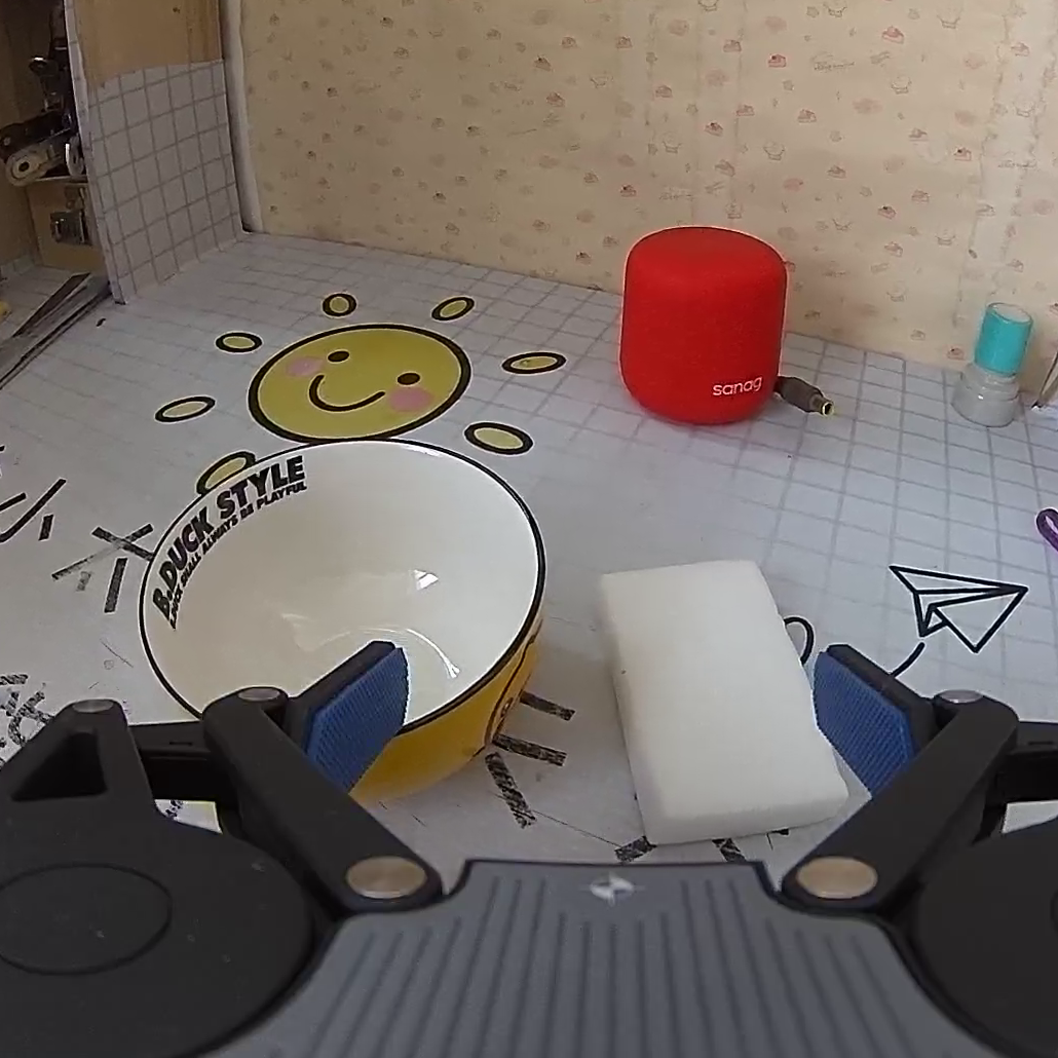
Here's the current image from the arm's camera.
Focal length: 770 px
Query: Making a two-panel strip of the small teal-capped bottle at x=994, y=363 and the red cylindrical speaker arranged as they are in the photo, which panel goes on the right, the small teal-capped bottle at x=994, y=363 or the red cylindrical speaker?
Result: the small teal-capped bottle
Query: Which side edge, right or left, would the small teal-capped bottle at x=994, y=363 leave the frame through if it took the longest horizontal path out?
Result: left
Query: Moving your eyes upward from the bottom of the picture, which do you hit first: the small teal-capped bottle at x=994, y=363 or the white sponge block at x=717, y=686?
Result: the white sponge block
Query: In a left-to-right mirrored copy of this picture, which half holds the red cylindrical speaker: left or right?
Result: left
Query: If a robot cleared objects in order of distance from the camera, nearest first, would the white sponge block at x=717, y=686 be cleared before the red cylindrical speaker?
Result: yes
